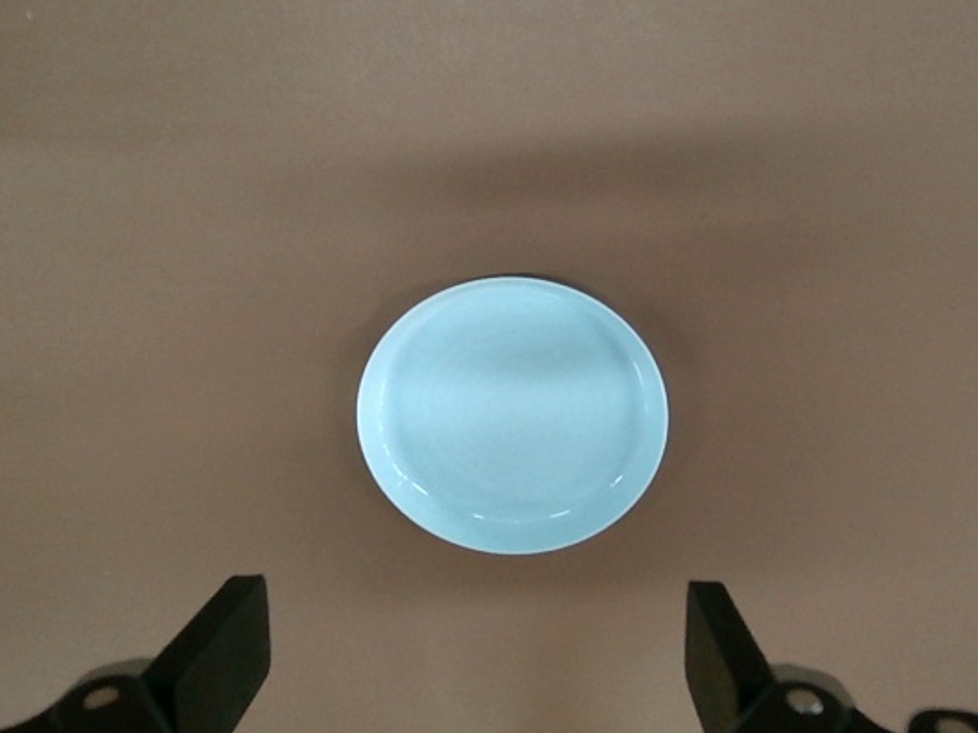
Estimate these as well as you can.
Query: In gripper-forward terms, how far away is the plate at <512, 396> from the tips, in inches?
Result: That'd be 10.7 in.
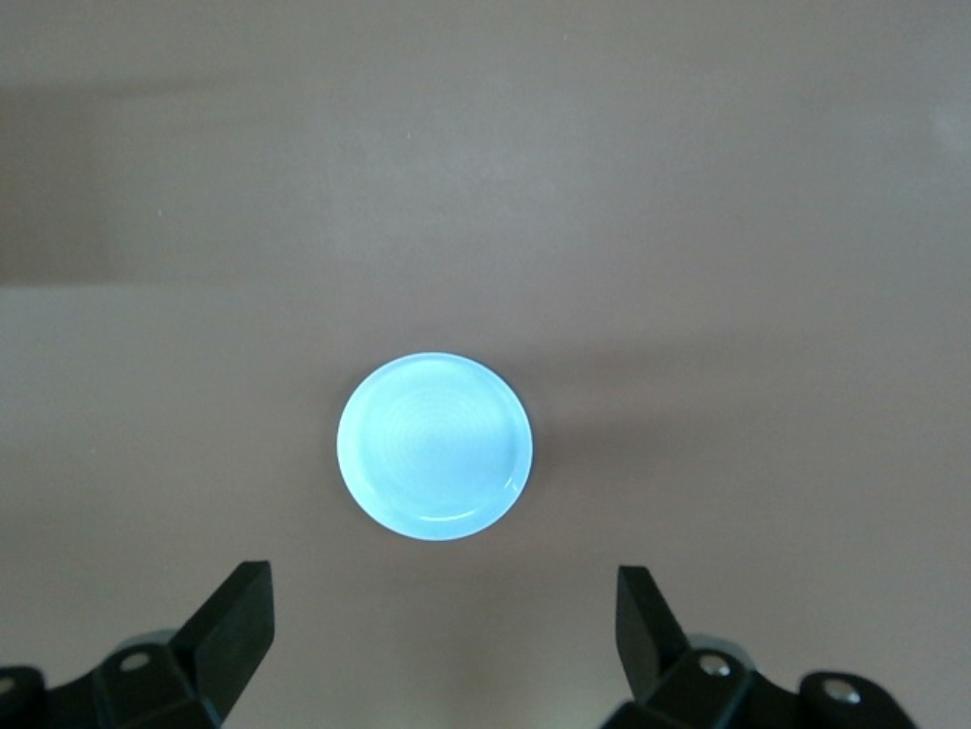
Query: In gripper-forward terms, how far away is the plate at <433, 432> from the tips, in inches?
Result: That'd be 15.9 in.
